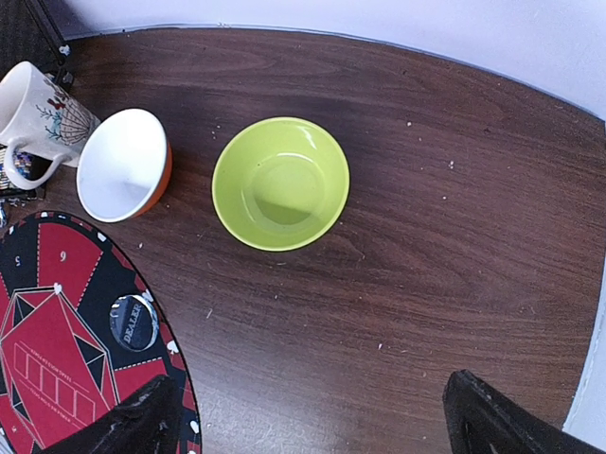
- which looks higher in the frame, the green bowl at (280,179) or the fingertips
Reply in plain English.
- The green bowl at (280,179) is higher in the frame.
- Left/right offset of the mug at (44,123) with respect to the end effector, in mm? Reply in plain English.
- Relative to the jaws, the side-to-side position of the mug at (44,123) is 276 mm left.
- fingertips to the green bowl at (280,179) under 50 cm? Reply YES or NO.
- YES
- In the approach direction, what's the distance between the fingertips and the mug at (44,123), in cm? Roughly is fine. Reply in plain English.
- Measured along the approach axis, the fingertips are short of the mug at (44,123) by 21 cm.
